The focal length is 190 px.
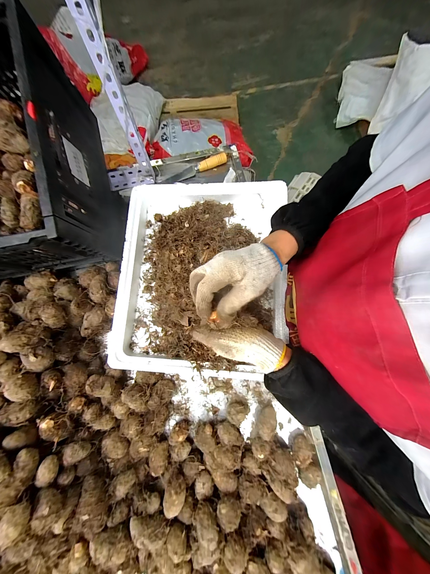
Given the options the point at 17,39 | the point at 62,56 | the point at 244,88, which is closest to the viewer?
the point at 17,39

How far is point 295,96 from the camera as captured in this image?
1.32 metres

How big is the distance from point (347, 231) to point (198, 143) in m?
1.15

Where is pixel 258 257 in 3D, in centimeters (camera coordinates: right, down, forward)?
(5.8, -3.9, 25.0)

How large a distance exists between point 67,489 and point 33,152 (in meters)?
0.56

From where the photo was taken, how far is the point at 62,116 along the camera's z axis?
0.38 meters

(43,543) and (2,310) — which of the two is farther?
(2,310)

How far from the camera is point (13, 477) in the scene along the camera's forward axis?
29.2cm

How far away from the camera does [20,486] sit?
294 millimetres

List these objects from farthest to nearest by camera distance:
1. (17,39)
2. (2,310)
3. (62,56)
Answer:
(62,56) → (2,310) → (17,39)

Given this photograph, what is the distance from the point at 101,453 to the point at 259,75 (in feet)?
6.98

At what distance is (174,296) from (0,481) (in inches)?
14.82

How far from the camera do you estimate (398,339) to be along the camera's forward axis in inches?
6.57

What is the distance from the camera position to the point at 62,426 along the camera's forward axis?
1.163ft

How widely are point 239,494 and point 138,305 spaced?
44.8 cm

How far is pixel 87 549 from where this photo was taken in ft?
1.05

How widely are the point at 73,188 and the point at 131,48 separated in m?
1.63

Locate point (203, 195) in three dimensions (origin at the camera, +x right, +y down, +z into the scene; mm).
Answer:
(-28, -227, 470)

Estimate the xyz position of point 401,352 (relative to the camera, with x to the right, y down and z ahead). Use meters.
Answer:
(0.161, 0.057, 0.164)

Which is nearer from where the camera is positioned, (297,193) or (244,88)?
(297,193)

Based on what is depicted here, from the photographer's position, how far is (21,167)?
40.4cm

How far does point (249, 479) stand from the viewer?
0.38 metres

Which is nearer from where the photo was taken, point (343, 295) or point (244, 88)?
point (343, 295)
